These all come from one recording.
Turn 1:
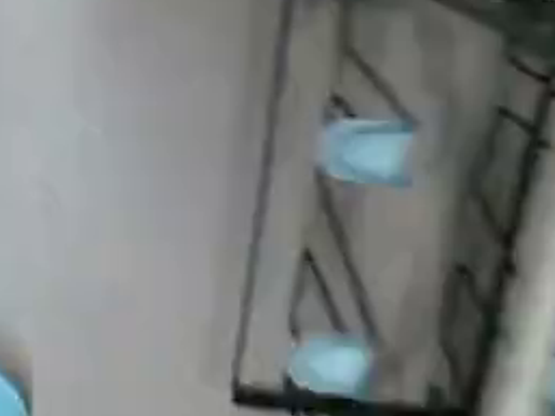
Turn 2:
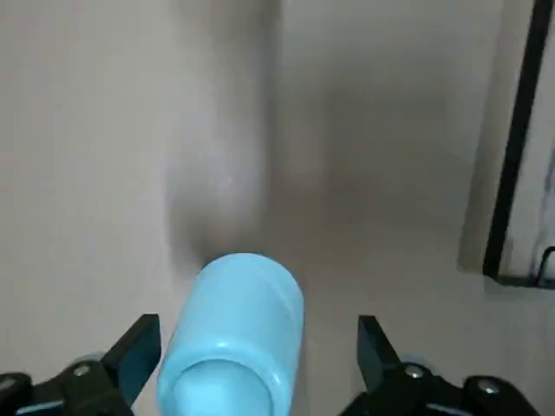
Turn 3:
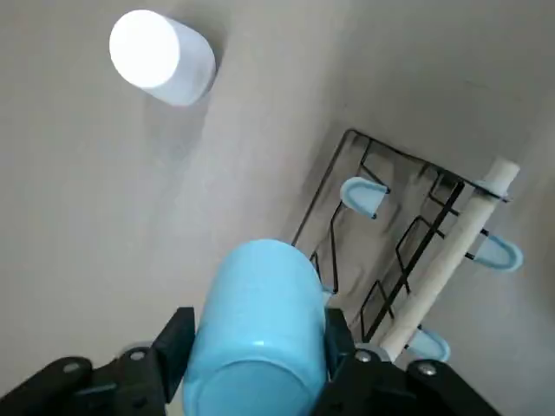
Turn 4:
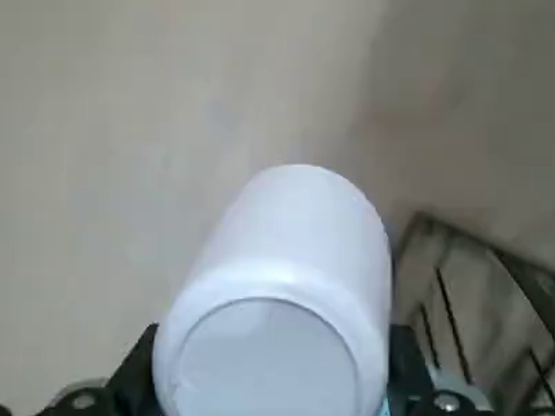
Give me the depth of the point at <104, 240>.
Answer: approx. 38.9 cm
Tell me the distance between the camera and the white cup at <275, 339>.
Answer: approx. 12.3 cm
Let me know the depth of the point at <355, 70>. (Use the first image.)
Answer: approx. 42.1 cm
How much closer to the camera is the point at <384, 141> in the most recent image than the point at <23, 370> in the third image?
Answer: 8.5 cm
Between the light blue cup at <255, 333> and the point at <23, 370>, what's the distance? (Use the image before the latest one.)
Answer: approx. 48.0 cm
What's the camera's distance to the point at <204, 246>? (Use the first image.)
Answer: approx. 44.2 cm
